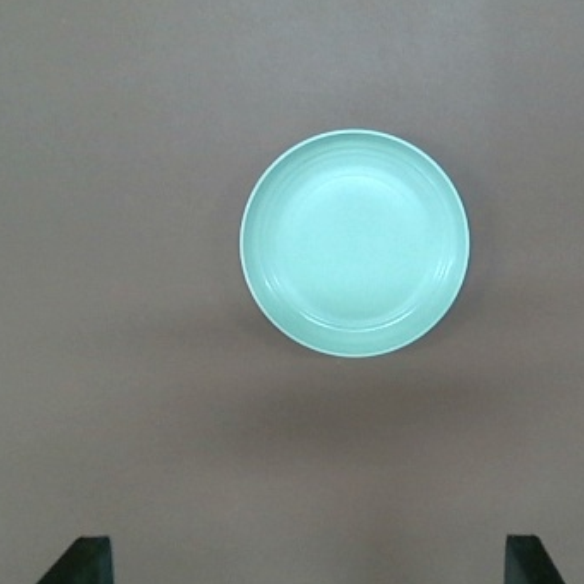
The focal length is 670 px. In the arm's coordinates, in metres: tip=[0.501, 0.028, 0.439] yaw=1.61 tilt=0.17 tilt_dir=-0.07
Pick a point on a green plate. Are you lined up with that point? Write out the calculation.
Green plate: pixel (353, 223)
Going straight down, the gripper lands at: (349, 244)
Offset right in the picture: about 0.005 m
Offset up in the picture: about 0.018 m
Picture right, in the arm's axes = (cos(yaw), sin(yaw)) = (cos(1.61), sin(1.61)) = (-0.039, 0.999)
Picture up, in the arm's axes = (-sin(yaw), cos(yaw)) = (-0.999, -0.039)
Move = offset right * picture right + offset up * picture up = 0.005 * (-0.039, 0.999) + 0.018 * (-0.999, -0.039) = (-0.018, 0.004) m
Goal = tip + move = (0.501, 0.028) + (-0.018, 0.004) = (0.483, 0.032) m
Distance to move = sqrt((-0.018)^2 + 0.004^2) = 0.018 m
Lined up (within 0.02 m)? 0.018 < 0.02, so yes
